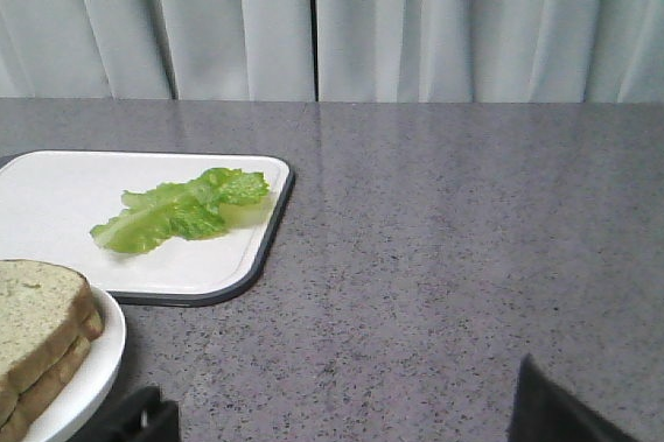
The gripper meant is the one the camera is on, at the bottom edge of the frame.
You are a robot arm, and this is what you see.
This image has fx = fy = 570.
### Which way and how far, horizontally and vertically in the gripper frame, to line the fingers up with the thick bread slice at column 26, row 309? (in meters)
Go 0.190 meters left and 0.078 meters down.

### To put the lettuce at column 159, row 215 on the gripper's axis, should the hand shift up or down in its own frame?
Go down.

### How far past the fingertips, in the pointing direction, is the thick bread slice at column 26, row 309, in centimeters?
Close to 22.2 centimeters.

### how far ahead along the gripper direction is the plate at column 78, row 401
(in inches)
I'd say 7.5 inches.

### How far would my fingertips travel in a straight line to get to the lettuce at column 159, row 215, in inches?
15.9 inches in a straight line.

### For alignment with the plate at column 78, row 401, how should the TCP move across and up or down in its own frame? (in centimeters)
Shift 15.1 centimeters left and 12.1 centimeters down.

